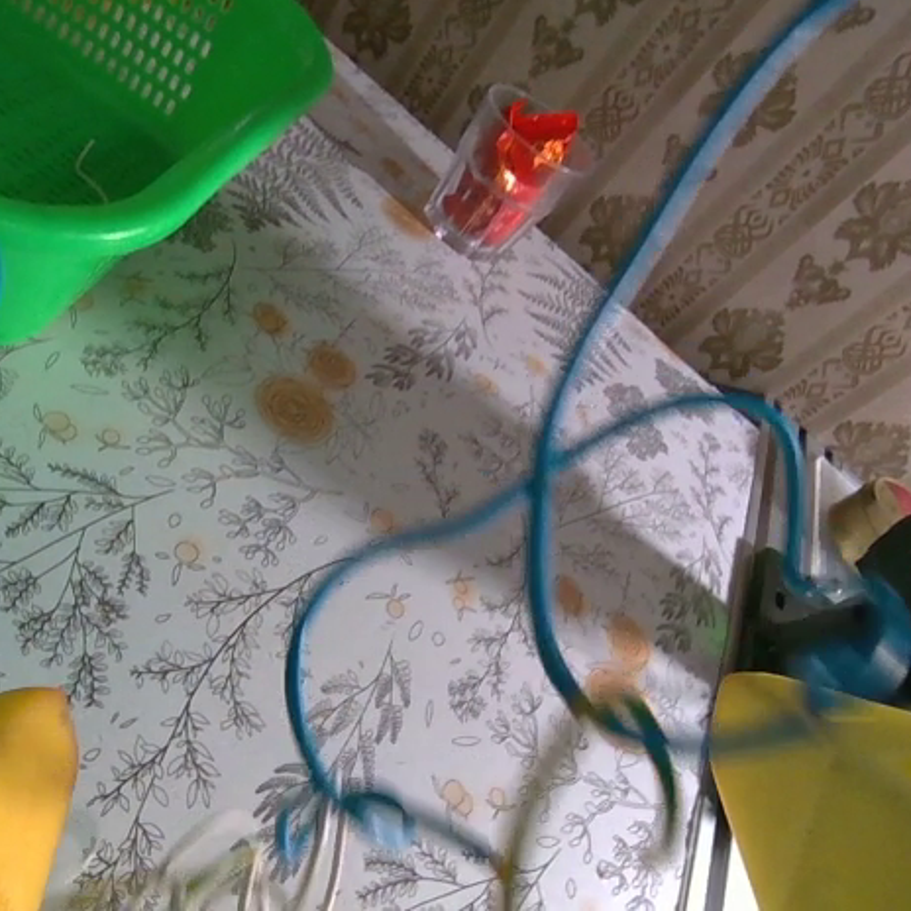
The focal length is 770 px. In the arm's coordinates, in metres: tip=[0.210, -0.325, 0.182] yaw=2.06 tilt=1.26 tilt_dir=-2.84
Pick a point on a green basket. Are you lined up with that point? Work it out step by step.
Green basket: pixel (85, 101)
Spot straight below the gripper: below the image
Offset right in the image ~ -0.100 m
Offset up in the image ~ 0.361 m
Image right, in the arm's axes = (cos(yaw), sin(yaw)) = (cos(2.06), sin(2.06)) = (-0.470, 0.883)
Image up, in the arm's axes = (-sin(yaw), cos(yaw)) = (-0.883, -0.470)
Move = offset right * image right + offset up * image up = -0.100 * (-0.470, 0.883) + 0.361 * (-0.883, -0.470) = (-0.272, -0.258) m
New position = tip + move = (0.210, -0.325) + (-0.272, -0.258) = (-0.062, -0.583) m
Length of the move = sqrt((-0.272)**2 + (-0.258)**2) = 0.375 m
Lined up (within 0.02 m)? 0.375 >= 0.02, so no
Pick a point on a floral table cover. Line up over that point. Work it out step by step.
Floral table cover: pixel (107, 507)
Spot straight below the gripper: below the image
Offset right in the image ~ -0.027 m
Offset up in the image ~ 0.134 m
Image right, in the arm's axes = (cos(yaw), sin(yaw)) = (cos(2.06), sin(2.06)) = (-0.470, 0.883)
Image up, in the arm's axes = (-sin(yaw), cos(yaw)) = (-0.883, -0.470)
Move = offset right * image right + offset up * image up = -0.027 * (-0.470, 0.883) + 0.134 * (-0.883, -0.470) = (-0.106, -0.087) m
New position = tip + move = (0.210, -0.325) + (-0.106, -0.087) = (0.104, -0.412) m
Length of the move = sqrt((-0.106)**2 + (-0.087)**2) = 0.137 m
Lined up already (within 0.02 m)? 0.137 >= 0.02, so no
